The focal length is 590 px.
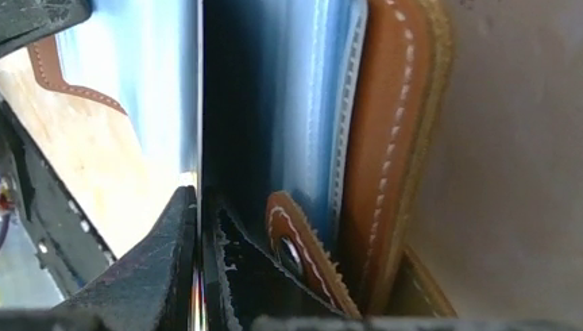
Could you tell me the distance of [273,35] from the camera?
0.339ft

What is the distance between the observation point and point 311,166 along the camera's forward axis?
0.328 ft

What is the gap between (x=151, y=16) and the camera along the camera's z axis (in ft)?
0.46

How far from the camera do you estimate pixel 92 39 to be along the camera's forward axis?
6.86 inches

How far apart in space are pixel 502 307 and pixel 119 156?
17.2 centimetres

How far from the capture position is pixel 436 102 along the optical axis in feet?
0.28

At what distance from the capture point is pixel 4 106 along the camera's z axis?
0.40 metres

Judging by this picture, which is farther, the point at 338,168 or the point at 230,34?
the point at 230,34

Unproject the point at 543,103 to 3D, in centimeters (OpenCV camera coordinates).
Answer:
(3.5, -0.9, 8.7)

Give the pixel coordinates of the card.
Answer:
(203, 100)

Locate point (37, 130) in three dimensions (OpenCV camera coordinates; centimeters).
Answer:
(-15.8, -2.1, 34.5)

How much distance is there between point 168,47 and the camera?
0.14 metres

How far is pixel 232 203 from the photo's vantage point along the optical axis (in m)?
0.13

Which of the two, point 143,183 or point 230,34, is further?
point 143,183

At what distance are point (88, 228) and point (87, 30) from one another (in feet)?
0.56

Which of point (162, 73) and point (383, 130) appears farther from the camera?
point (162, 73)

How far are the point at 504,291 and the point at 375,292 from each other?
22 millimetres

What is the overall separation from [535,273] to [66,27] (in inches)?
5.42

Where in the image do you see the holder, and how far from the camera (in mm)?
[394, 100], 84 mm
